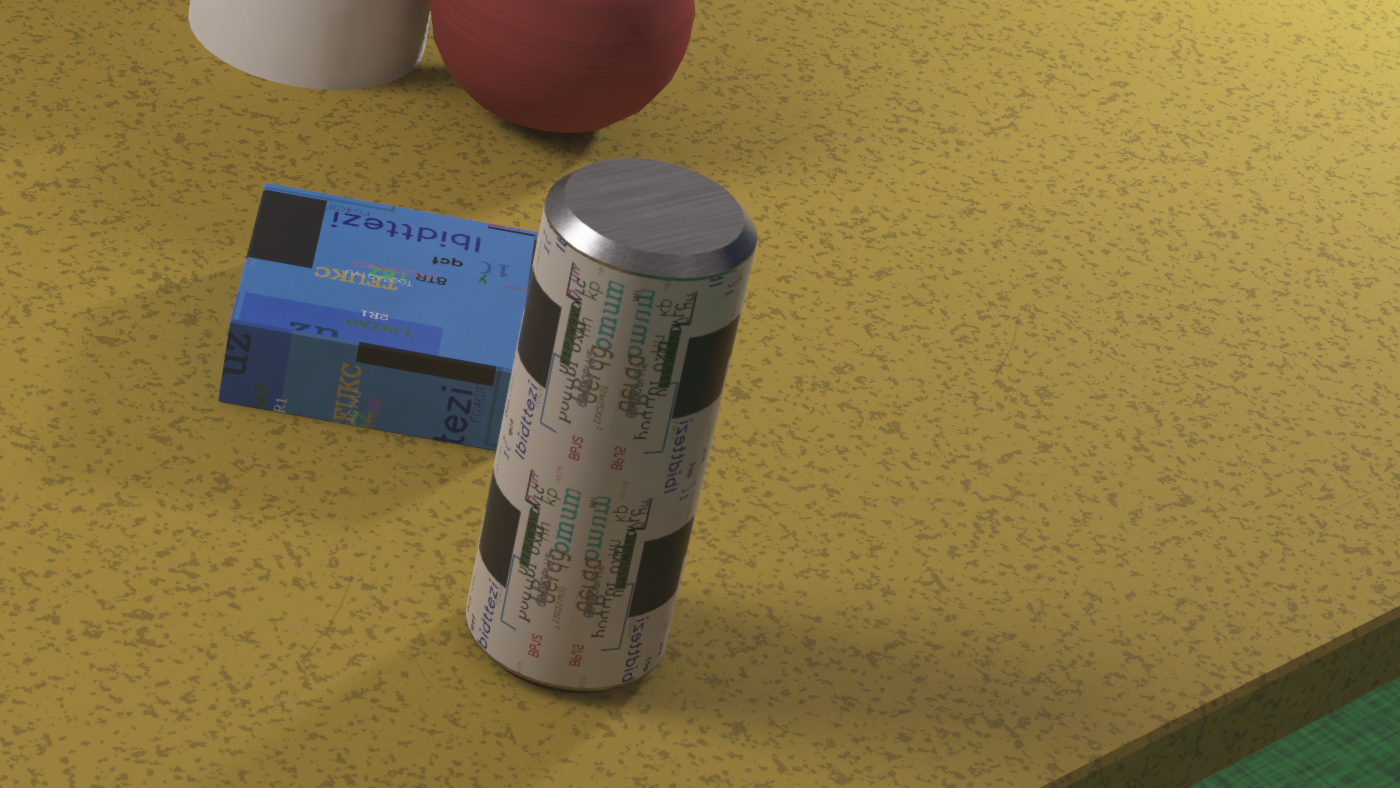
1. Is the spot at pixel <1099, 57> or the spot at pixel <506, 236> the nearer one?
The spot at pixel <506, 236>.
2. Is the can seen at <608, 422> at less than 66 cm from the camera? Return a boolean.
False
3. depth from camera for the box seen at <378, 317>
119.6 cm.
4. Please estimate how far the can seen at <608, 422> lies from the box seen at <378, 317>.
15.0 cm.
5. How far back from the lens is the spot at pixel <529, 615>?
109.9 cm.
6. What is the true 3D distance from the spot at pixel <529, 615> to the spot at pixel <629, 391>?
7.4 cm.
